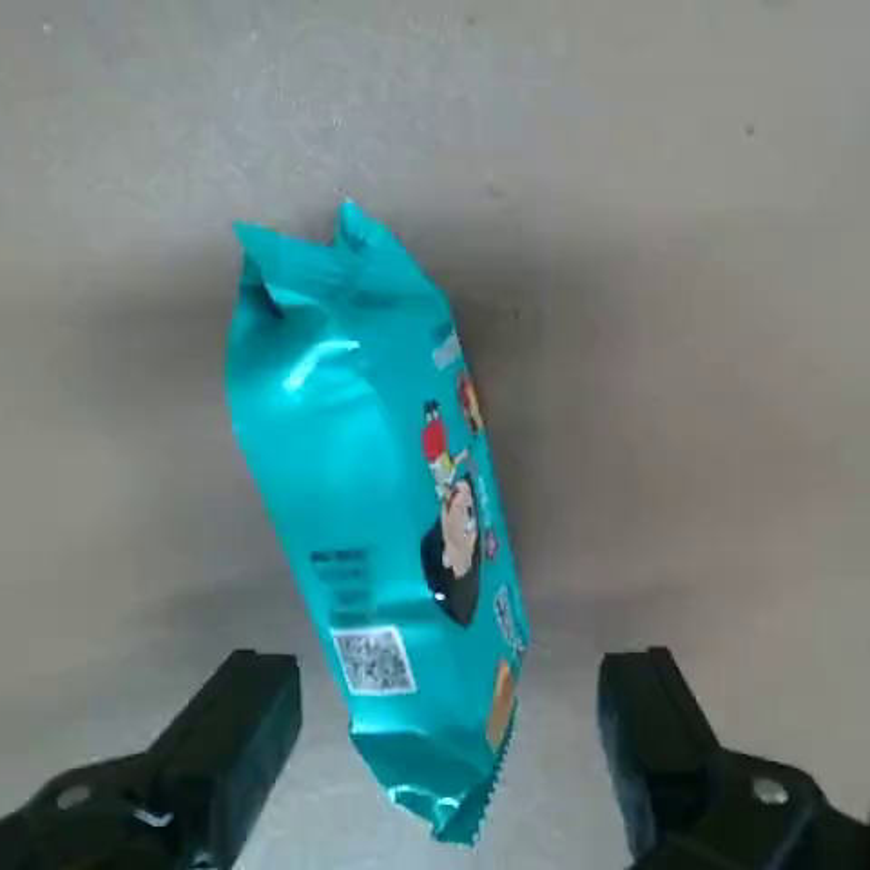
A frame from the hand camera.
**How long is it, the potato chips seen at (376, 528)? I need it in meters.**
Roughly 0.122 meters.

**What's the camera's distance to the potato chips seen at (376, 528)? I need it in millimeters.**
The potato chips seen at (376, 528) sits about 126 millimeters away.

